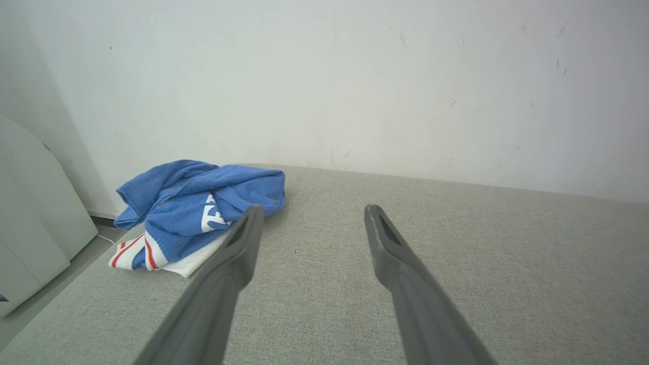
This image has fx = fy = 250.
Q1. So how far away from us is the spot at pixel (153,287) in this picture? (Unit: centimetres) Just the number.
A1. 25.8

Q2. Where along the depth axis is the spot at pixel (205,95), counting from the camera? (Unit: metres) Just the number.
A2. 0.585

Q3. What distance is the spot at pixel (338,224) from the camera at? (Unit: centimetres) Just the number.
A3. 32.6

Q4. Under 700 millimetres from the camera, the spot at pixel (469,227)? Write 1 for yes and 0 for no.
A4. 1

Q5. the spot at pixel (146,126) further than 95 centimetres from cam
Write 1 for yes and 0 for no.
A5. 0

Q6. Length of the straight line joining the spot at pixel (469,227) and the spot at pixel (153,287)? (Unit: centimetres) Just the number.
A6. 37.7

